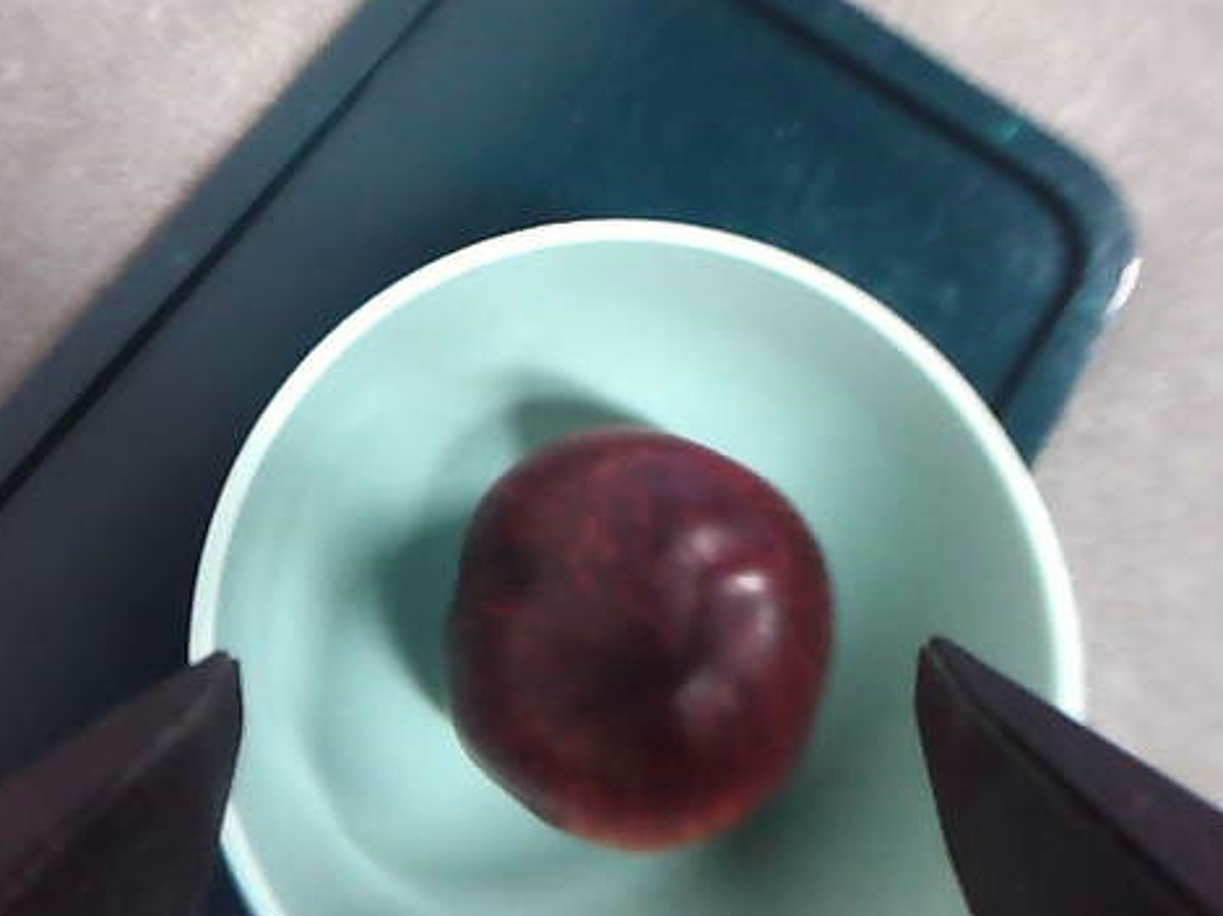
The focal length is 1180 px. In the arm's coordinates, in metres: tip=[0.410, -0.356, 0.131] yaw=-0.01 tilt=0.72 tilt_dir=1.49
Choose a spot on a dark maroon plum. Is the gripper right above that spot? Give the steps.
Dark maroon plum: pixel (641, 636)
Spot straight below the gripper: (576, 716)
Gap right in the image ≈ 0.009 m
Gap up in the image ≈ 0.010 m
Image right, in the arm's axes = (cos(yaw), sin(yaw)) = (cos(-0.01), sin(-0.01)) = (1.000, -0.010)
Image up, in the arm's axes = (-sin(yaw), cos(yaw)) = (0.010, 1.000)
Move = gap right × image right + gap up × image up = 0.009 × (1.000, -0.010) + 0.010 × (0.010, 1.000) = (0.009, 0.010) m
New position = tip + move = (0.410, -0.356) + (0.009, 0.010) = (0.419, -0.346) m
Length of the move = √(0.009² + 0.010²) = 0.013 m
Lined up (within 0.02 m)? 0.013 < 0.02, so yes
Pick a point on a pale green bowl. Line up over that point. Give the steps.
Pale green bowl: pixel (383, 420)
Spot straight below the gripper: (576, 716)
Gap right in the image ≈ -0.030 m
Gap up in the image ≈ 0.049 m
Image right, in the arm's axes = (cos(yaw), sin(yaw)) = (cos(-0.01), sin(-0.01)) = (1.000, -0.010)
Image up, in the arm's axes = (-sin(yaw), cos(yaw)) = (0.010, 1.000)
Move = gap right × image right + gap up × image up = -0.030 × (1.000, -0.010) + 0.049 × (0.010, 1.000) = (-0.030, 0.049) m
New position = tip + move = (0.410, -0.356) + (-0.030, 0.049) = (0.380, -0.307) m
Length of the move = √((-0.030)² + 0.049²) = 0.057 m
Lined up already (within 0.02 m)? 0.057 ≥ 0.02, so no
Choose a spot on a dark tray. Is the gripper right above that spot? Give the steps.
Dark tray: pixel (719, 81)
Spot straight below the gripper: (576, 716)
Gap right in the image ≈ 0.034 m
Gap up in the image ≈ 0.137 m
Image right, in the arm's axes = (cos(yaw), sin(yaw)) = (cos(-0.01), sin(-0.01)) = (1.000, -0.010)
Image up, in the arm's axes = (-sin(yaw), cos(yaw)) = (0.010, 1.000)
Move = gap right × image right + gap up × image up = 0.034 × (1.000, -0.010) + 0.137 × (0.010, 1.000) = (0.035, 0.137) m
New position = tip + move = (0.410, -0.356) + (0.035, 0.137) = (0.445, -0.219) m
Length of the move = √(0.035² + 0.137²) = 0.141 m
Lined up (within 0.02 m)? 0.141 ≥ 0.02, so no
